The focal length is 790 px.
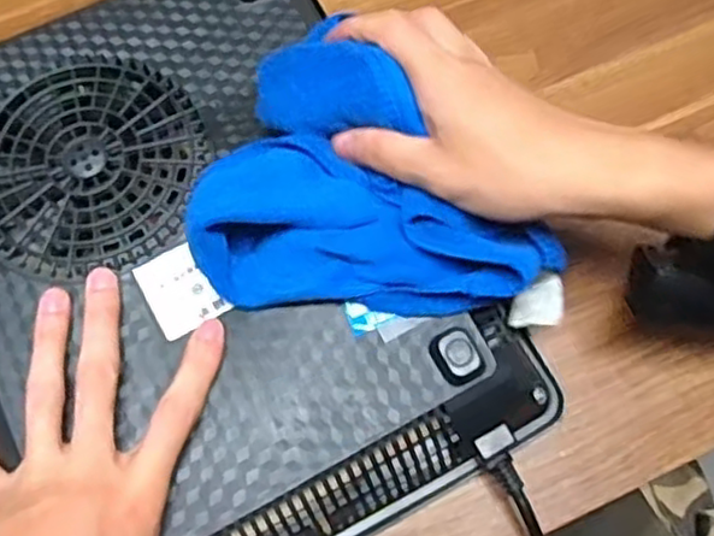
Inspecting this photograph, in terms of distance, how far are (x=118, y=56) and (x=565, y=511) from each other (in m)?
0.339

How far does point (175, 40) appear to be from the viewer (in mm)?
442

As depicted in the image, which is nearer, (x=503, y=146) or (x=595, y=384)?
(x=503, y=146)

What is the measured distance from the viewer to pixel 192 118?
0.415 metres

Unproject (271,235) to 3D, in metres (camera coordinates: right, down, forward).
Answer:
(-0.040, -0.016, 0.367)

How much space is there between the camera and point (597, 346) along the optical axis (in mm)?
432

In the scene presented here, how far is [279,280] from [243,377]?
49mm

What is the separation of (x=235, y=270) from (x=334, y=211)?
54 mm

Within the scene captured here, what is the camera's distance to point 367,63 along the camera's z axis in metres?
0.368

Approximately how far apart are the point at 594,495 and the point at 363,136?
0.216 m

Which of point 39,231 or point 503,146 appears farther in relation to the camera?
point 39,231

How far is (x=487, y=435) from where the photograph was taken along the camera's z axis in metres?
0.391

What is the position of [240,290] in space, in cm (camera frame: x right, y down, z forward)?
(-5.5, 1.0, 37.0)

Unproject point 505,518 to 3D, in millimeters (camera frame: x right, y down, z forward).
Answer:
(74, 125, 409)

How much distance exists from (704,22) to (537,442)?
0.960 feet

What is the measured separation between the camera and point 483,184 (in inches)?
13.54

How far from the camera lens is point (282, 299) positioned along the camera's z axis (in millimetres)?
374

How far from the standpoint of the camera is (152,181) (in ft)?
1.330

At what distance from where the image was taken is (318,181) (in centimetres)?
37.6

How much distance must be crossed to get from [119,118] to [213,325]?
0.415 feet
